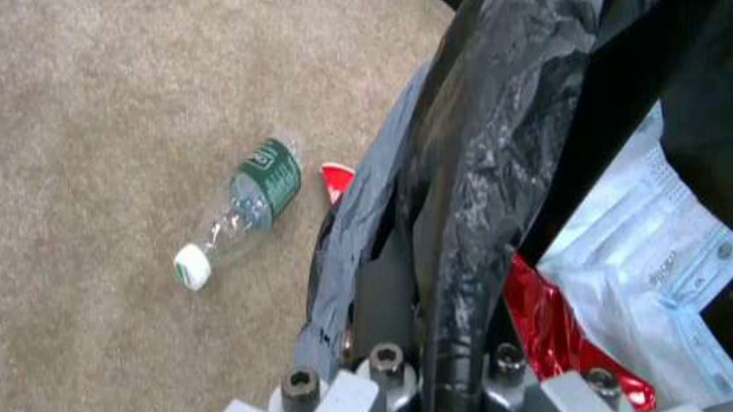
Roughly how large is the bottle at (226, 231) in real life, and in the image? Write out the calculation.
Actual span ≈ 21.5 cm
Edge pixels: (185, 285), (295, 143)
Apparent span = sqrt((295 - 185)^2 + (285 - 143)^2) = 180 px
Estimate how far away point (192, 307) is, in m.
0.435
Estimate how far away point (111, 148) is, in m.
0.446
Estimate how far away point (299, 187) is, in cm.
50.2
